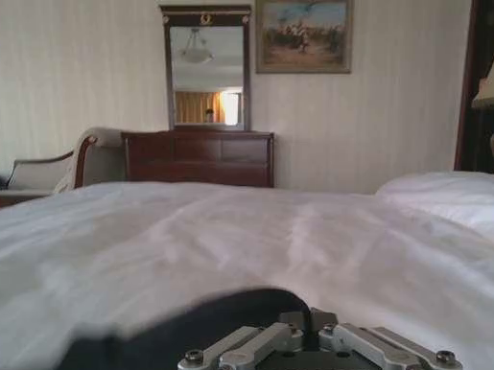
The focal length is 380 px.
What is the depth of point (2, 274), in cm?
43.6
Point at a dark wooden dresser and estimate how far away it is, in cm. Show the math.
Pixel: (178, 155)
Endpoints: (127, 153), (272, 160)
Size in the image = √((272 - 127)² + (160 - 153)²) = 145 px
True size ≈ 111.8 cm
Distance = focal length × true size / size in the image = 380 × 111.8 / 145 = 293.0 cm
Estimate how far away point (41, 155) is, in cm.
333.6
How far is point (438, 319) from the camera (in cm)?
34.7
